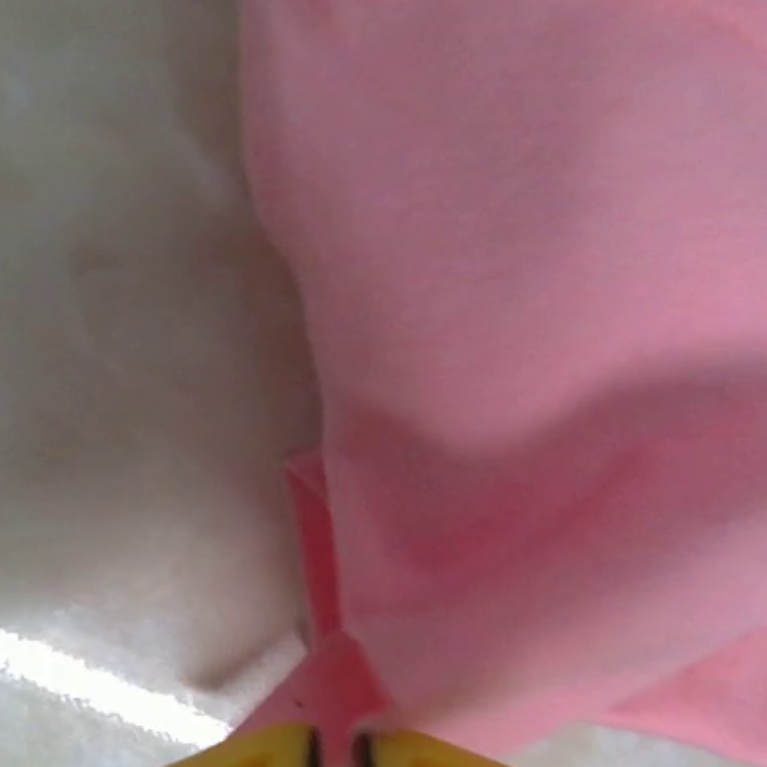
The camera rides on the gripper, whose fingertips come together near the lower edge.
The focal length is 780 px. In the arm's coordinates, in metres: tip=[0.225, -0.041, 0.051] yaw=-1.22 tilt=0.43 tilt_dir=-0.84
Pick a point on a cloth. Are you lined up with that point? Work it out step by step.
Cloth: at (635, 257)
Spot straight below the gripper: (248, 621)
Error right in the image: about 0.060 m
Error up in the image: about 0.058 m
Image right, in the arm's axes = (cos(yaw), sin(yaw)) = (cos(-1.22), sin(-1.22)) = (0.344, -0.939)
Image up, in the arm's axes = (-sin(yaw), cos(yaw)) = (0.939, 0.344)
Move = error right * image right + error up * image up = 0.060 * (0.344, -0.939) + 0.058 * (0.939, 0.344) = (0.075, -0.036) m
Goal = tip + move = (0.225, -0.041) + (0.075, -0.036) = (0.300, -0.077) m
Length of the move = sqrt(0.075^2 + (-0.036)^2) = 0.083 m
Lined up (within 0.02 m)? 0.083 >= 0.02, so no
